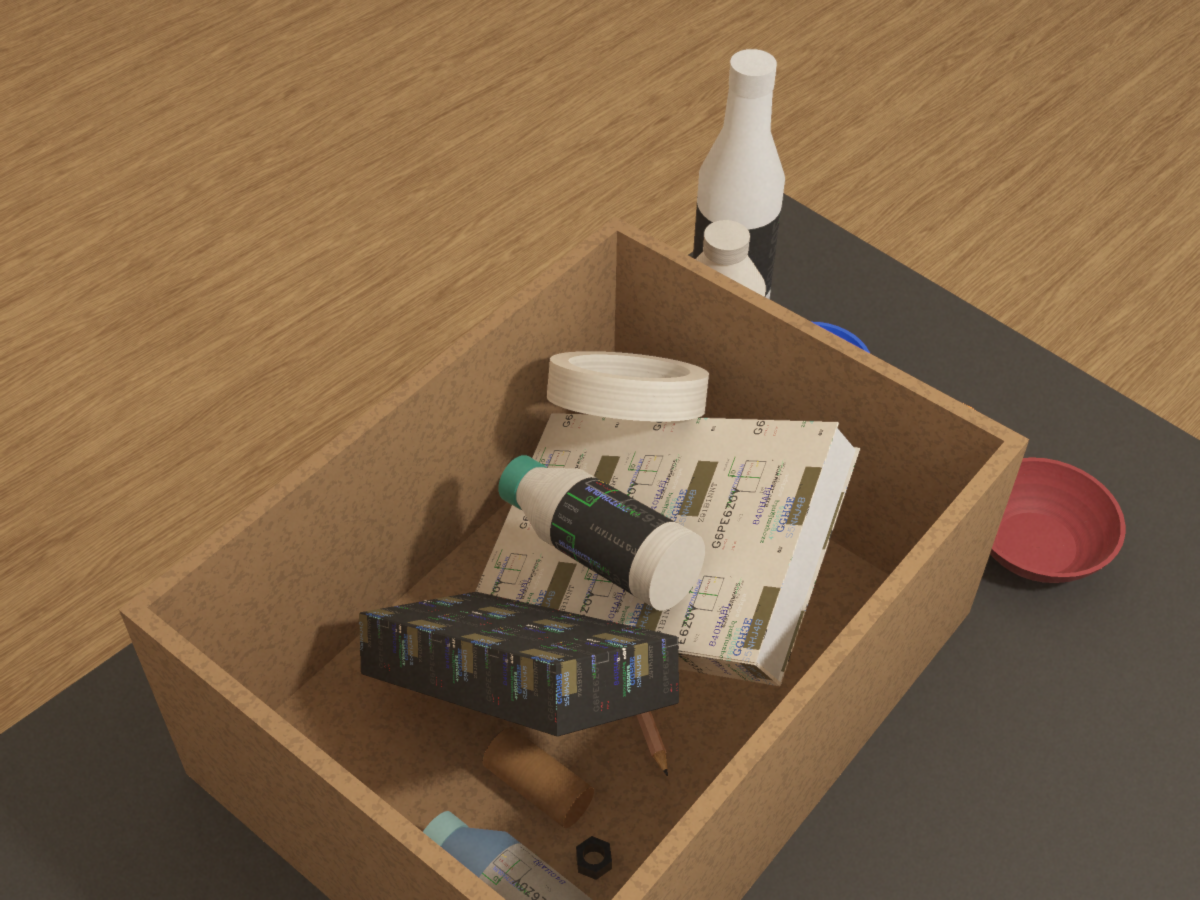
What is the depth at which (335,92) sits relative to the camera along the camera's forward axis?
9.289ft

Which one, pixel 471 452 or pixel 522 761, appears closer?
pixel 522 761

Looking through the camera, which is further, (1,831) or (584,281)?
(584,281)

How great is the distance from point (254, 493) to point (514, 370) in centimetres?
133.7

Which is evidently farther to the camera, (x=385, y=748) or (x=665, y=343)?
(x=665, y=343)

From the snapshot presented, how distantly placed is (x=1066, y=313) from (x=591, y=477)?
70.75 inches

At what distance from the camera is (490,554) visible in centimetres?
98.3

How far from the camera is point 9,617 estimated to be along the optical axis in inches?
80.05

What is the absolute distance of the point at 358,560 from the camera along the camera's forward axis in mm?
894

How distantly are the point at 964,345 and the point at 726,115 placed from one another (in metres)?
0.27

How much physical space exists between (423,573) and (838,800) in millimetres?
301

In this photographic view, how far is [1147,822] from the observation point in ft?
2.83

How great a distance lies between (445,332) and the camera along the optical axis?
2.41 m

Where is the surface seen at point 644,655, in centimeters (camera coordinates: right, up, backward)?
(2.3, -10.8, -77.7)

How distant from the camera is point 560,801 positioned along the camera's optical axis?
32.98 inches

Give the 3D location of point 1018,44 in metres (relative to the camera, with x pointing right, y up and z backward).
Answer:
(0.837, 0.811, -2.957)

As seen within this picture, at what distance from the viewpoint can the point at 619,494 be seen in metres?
0.83
